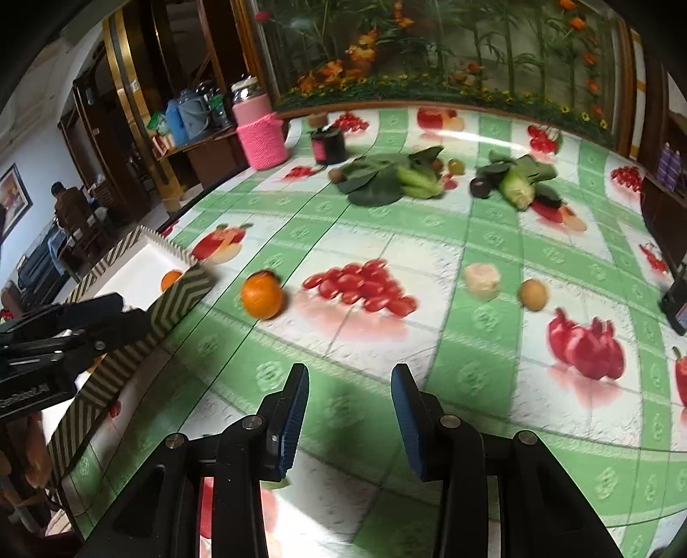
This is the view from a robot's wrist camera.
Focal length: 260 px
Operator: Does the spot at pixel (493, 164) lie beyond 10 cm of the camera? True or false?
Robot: True.
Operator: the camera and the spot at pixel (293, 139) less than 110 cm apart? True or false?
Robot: True.
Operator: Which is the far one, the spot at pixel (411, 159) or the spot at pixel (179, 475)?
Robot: The spot at pixel (411, 159).
